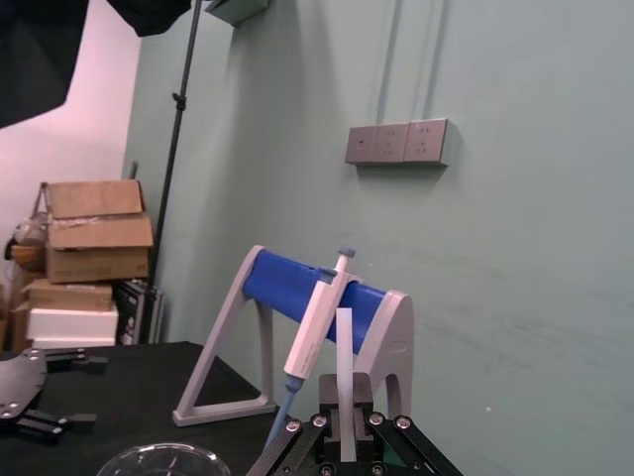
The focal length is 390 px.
* **which farther pixel (565, 92) vs pixel (213, 267):** pixel (213, 267)
* **depth diff pixel (26, 240) - pixel (548, 245):** 122.1 cm
* **depth to pixel (239, 188):** 137.9 cm
* **pixel (546, 92) distance from lens:** 66.4 cm
* **pixel (587, 327) depth value:** 58.9 cm
* **pixel (565, 92) ↔ pixel (26, 240) distance:** 220.7 cm
